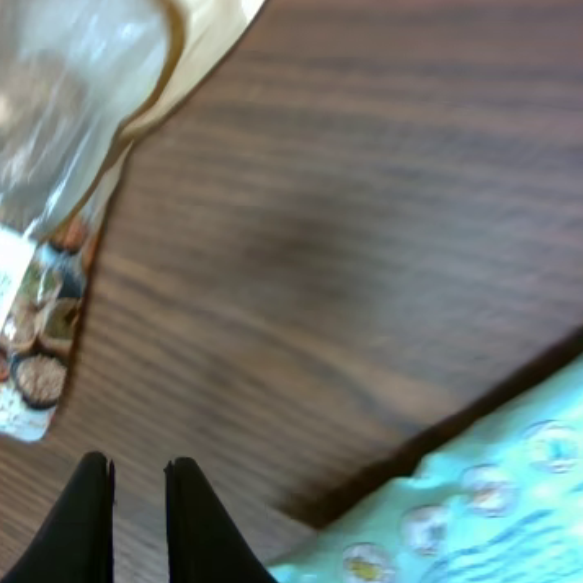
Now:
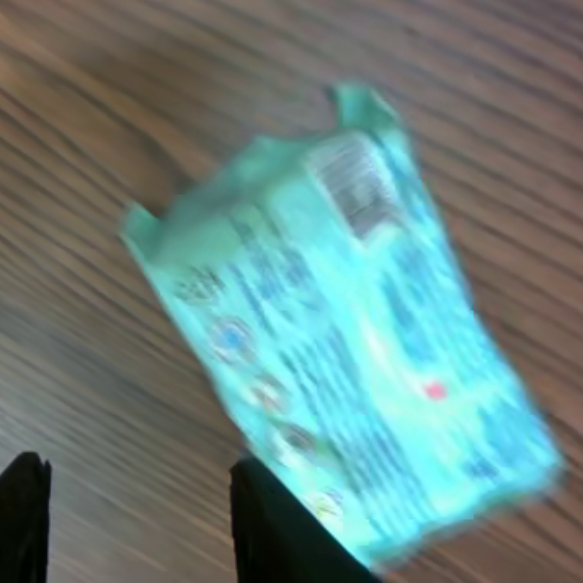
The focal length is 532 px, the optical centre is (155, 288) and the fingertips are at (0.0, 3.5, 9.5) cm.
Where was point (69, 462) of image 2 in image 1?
out of view
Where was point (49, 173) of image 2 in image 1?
[235, 407]
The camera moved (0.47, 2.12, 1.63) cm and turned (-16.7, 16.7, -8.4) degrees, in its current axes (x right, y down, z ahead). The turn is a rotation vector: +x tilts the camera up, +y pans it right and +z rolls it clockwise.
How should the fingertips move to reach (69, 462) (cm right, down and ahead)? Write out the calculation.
Match in image 1: out of view, so can't triangulate
Depth ≈ 17.9 cm
Right of the camera = (x − centre x) × depth / focal length = (69 − 155) × 17.9 / 532 = -2.9 cm
Down from the camera = (y − centre y) × depth / focal length = (462 − 288) × 17.9 / 532 = 5.9 cm
From the fingertips = (right, down, depth) − fingertips = (-2.9, 5.9, 17.9) − (0.0, 3.5, 9.5) = (-2.9, 2.4, 8.4) cm
Between the fingers? no
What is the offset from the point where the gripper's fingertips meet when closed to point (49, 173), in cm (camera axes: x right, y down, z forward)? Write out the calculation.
Match in image 1: (235, 407)
Lens distortion: small
Corrected for the turn = (235, 407) rotated by (16.7, -16.7, 8.4) degrees = (72, 248)
Shift in y = 248 − 173 = 75 px
Pixels from centre = 248 − 288 = -40 px
Depth = (focal length × move down − pixels from centre × move ahead) / shift = (532 × 2.12 − (-40) × 1.63) / 75 = (1127.84 − (-65.2)) / 75 = 1193.04 / 75 = 15.9 cm
Right of the camera = (x − centre x) × depth / focal length = (49 − 155) × 15.9 / 532 = -3.2 cm
Down from the camera = (y − centre y) × depth / focal length = (173 − 288) × 15.9 / 532 = -3.4 cm
From the fingertips = (right, down, depth) − fingertips = (-3.2, -3.4, 15.9) − (0.0, 3.5, 9.5) = (-3.2, -6.9, 6.4) cm
Between the fingers? no
